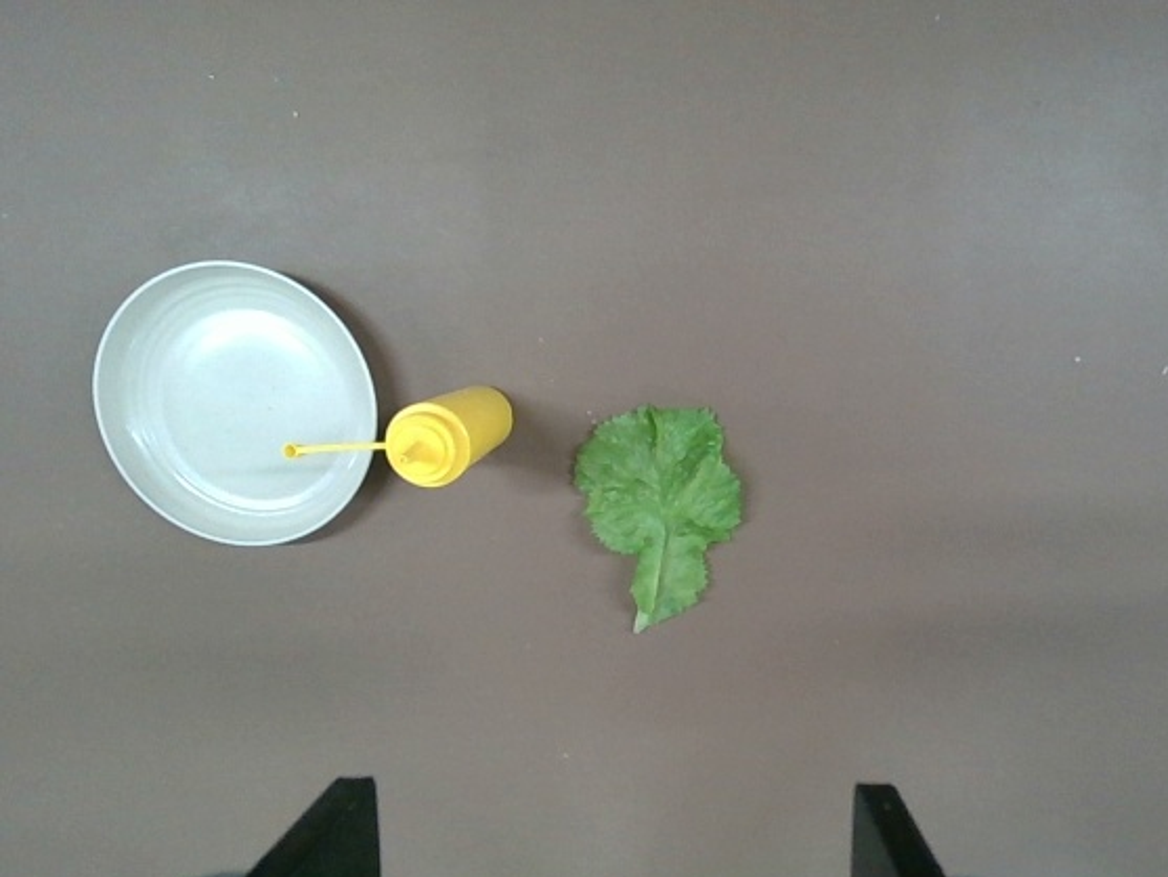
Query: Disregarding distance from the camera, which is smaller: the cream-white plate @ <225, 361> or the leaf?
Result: leaf
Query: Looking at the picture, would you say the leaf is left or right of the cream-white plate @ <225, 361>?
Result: right
